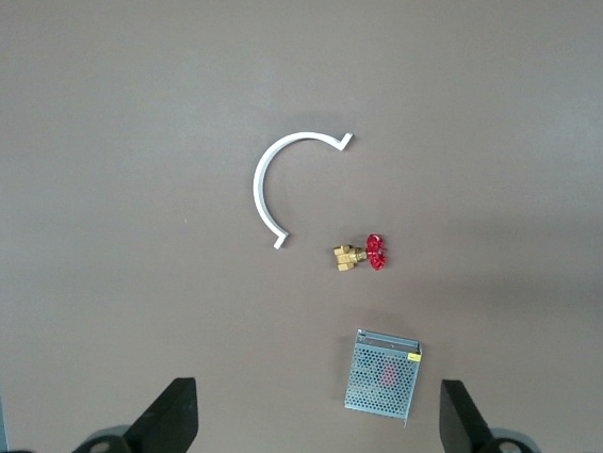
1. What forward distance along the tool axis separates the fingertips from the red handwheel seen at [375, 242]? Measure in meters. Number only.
0.43
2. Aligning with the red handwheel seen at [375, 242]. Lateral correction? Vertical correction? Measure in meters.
right by 0.05 and up by 0.03
